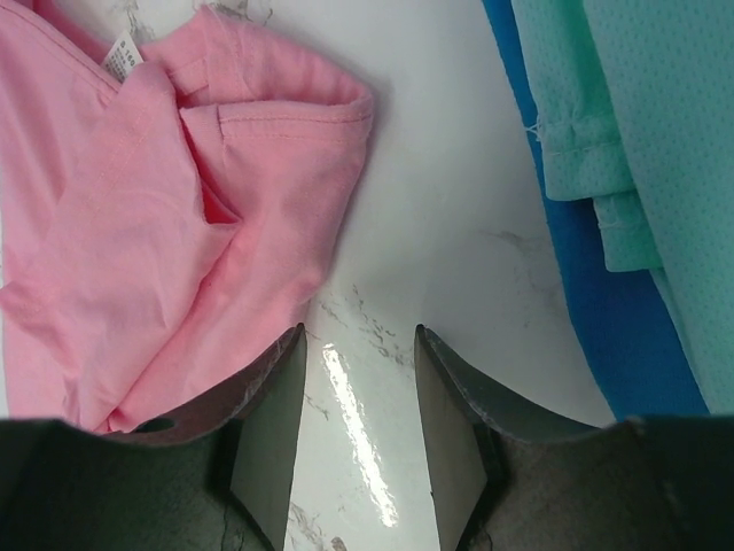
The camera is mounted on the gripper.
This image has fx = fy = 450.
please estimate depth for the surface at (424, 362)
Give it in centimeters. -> Somewhere near 12.6 cm.
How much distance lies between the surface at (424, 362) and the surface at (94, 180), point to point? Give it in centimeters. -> About 17.9 cm, straight-line.
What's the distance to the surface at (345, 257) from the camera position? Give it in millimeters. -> Roughly 165 mm.
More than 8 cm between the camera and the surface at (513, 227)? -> yes
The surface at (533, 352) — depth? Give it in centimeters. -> Depth: 13.6 cm.
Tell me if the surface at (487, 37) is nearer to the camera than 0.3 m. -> yes
